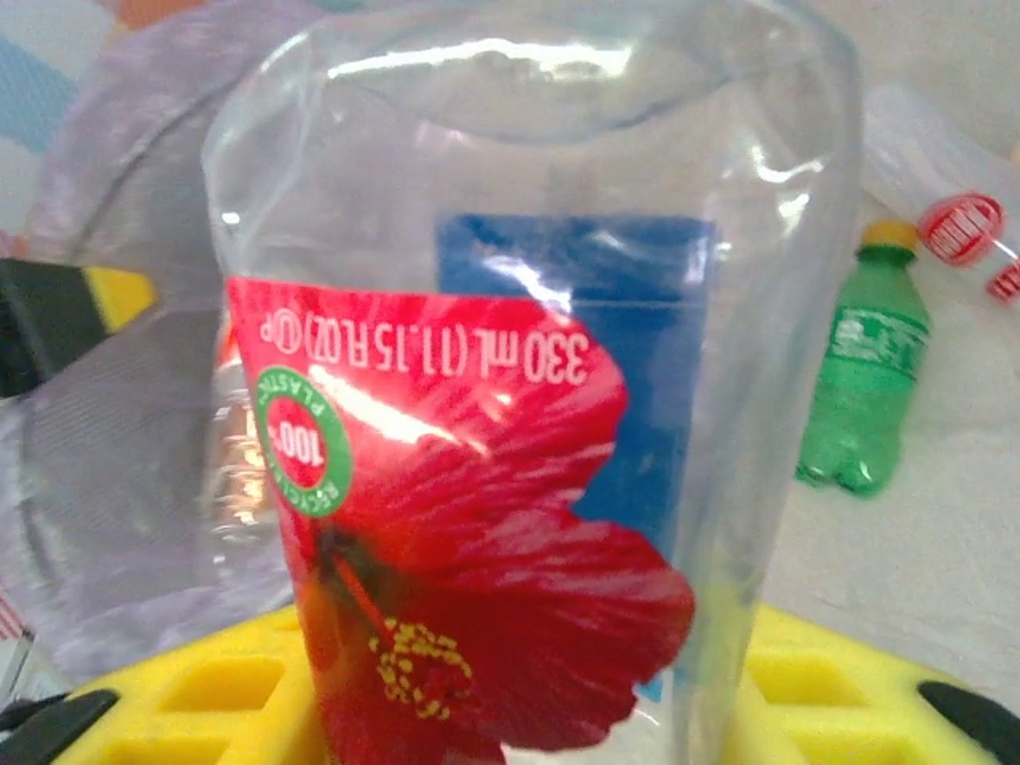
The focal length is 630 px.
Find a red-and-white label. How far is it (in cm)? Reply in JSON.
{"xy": [961, 227], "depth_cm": 34.2}
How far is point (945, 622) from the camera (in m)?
0.337
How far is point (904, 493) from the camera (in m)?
0.361
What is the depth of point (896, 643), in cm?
34.5
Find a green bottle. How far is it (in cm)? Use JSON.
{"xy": [880, 325], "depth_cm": 33.6}
